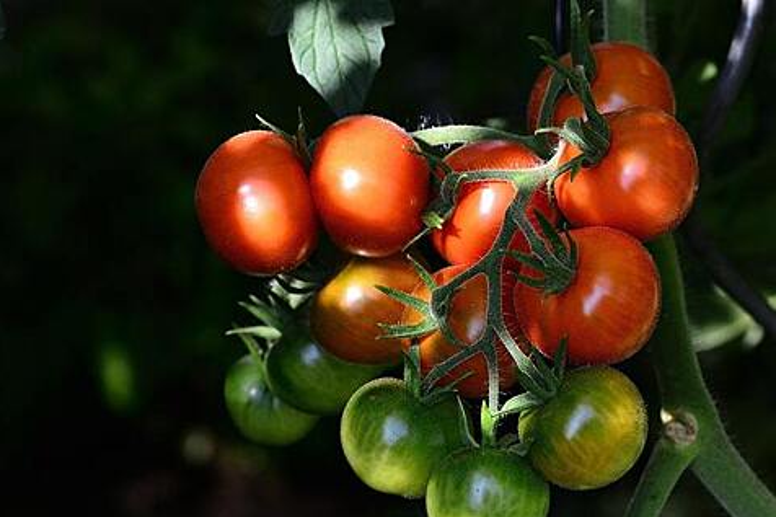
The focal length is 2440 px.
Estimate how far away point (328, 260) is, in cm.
60.2
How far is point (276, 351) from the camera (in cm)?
61.8
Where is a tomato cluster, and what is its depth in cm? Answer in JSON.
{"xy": [465, 322], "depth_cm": 55.5}
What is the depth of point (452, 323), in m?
0.56
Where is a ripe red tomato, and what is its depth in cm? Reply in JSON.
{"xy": [256, 204], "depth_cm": 56.1}
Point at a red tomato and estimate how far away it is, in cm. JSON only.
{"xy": [595, 300], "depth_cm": 54.3}
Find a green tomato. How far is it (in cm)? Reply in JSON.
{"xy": [400, 436], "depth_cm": 55.6}
